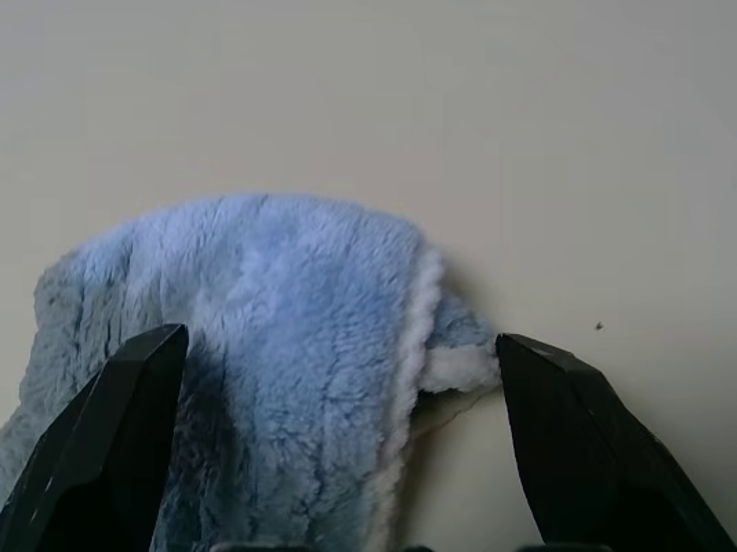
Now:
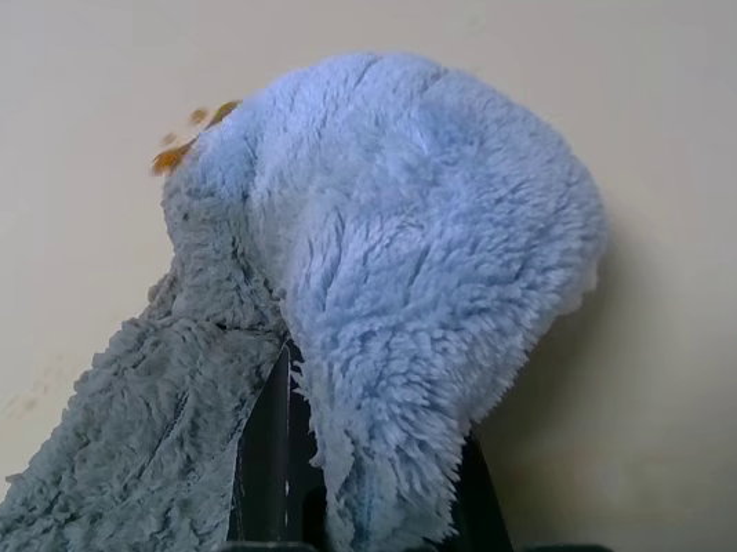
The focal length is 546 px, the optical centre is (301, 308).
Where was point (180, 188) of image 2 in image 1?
moved
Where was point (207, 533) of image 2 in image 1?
out of view
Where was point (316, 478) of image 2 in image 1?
on the gripper
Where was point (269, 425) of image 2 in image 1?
on the gripper
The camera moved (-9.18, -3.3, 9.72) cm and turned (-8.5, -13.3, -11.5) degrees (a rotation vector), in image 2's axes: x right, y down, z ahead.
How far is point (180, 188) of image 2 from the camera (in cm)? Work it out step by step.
In image 1: it moved, so can't triangulate
Depth by eye ≈ 11.8 cm
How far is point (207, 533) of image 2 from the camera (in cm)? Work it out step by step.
In image 1: out of view, so can't triangulate
Depth by eye ≈ 9.8 cm
